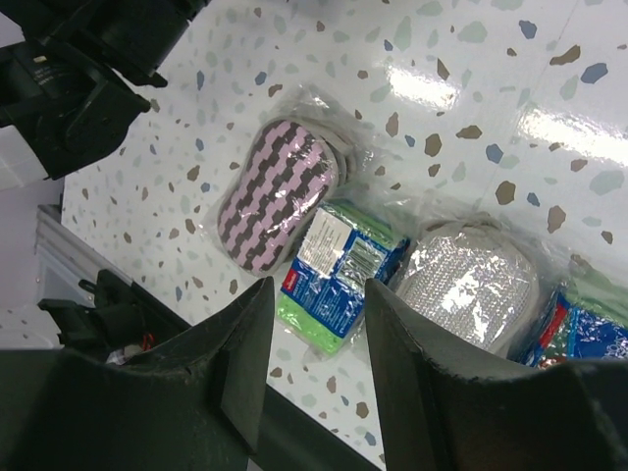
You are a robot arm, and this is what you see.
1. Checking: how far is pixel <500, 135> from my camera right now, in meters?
0.302 m
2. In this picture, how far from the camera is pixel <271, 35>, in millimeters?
390 mm
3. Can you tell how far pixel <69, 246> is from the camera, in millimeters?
637 mm
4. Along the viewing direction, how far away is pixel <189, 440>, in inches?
2.4 in
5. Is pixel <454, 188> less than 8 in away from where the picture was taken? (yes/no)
no
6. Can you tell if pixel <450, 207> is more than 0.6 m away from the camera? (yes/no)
no
